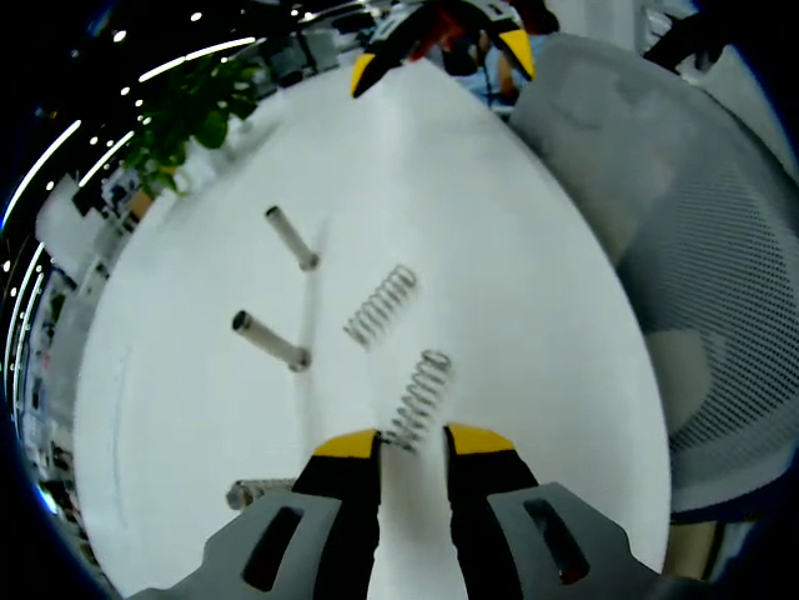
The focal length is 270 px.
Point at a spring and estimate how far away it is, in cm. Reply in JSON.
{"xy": [381, 306], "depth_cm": 16.2}
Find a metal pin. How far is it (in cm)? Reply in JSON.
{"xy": [247, 328], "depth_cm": 10.7}
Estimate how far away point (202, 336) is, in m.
0.185
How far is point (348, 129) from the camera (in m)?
0.332
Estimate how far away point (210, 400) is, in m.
0.152
